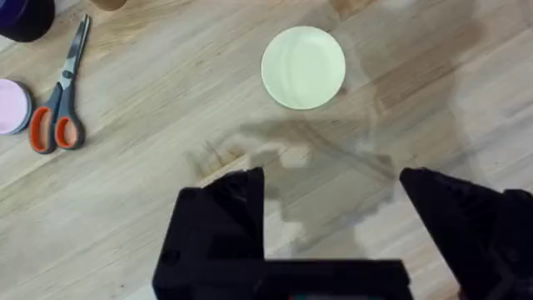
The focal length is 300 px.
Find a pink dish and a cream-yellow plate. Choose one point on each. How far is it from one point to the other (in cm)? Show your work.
Pink dish: at (12, 106), depth ≈ 43.9 cm
Cream-yellow plate: at (303, 67), depth ≈ 41.9 cm
Offset across the image ≈ 42.1 cm
Depth offset = 43.9 - 41.9 = 2.0 cm
Total distance = sqrt(offset across the image^2 + depth offset^2) = sqrt(42.1^2 + 2.0^2) = 42.1 cm
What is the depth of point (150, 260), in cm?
43.4
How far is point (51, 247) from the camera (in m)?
0.444
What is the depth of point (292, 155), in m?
0.423
